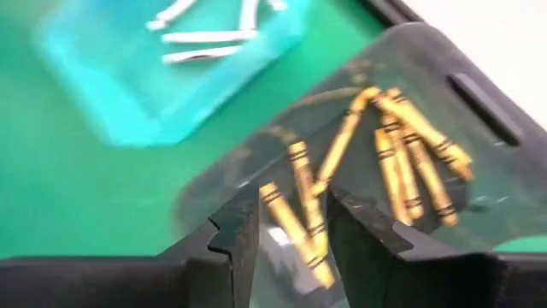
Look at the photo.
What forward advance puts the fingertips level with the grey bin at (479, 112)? 7.5 centimeters
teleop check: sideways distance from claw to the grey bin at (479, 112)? right 11.9 centimeters
